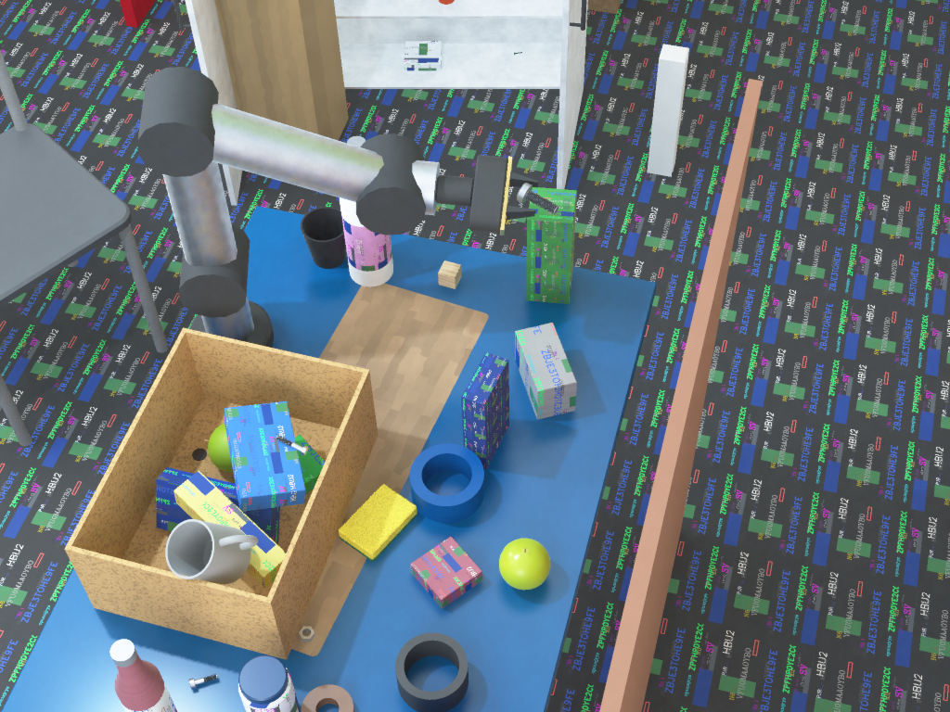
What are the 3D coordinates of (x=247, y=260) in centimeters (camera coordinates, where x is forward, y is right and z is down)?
(221.8, -35.5, -14.8)

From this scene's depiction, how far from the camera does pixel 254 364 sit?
2.17 m

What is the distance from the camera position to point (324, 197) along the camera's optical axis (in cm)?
366.6

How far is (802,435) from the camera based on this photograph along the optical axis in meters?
3.18

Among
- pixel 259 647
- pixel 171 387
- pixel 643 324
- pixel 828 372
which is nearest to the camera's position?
pixel 259 647

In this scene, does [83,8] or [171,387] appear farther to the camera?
[83,8]

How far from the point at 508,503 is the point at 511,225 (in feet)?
5.05

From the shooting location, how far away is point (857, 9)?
4.08 meters

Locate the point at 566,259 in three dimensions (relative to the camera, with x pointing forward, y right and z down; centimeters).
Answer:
(230.5, 14.8, -15.7)

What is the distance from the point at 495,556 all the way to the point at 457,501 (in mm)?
99

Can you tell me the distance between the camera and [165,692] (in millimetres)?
1868

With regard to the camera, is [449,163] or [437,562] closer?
[437,562]

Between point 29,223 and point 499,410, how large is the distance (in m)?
1.34

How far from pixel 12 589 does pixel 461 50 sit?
6.317 feet

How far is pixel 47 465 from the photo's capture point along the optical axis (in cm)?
317.7

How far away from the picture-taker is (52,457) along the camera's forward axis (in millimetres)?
3190

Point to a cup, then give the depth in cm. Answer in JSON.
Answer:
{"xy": [325, 236], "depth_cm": 247.2}

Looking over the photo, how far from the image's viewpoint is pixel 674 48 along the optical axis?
3.40 metres
